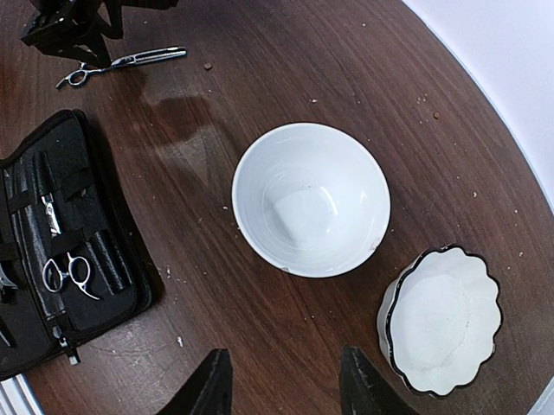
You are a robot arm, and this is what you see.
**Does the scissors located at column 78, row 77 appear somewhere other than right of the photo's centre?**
yes

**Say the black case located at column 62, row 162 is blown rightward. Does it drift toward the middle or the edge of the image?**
the middle

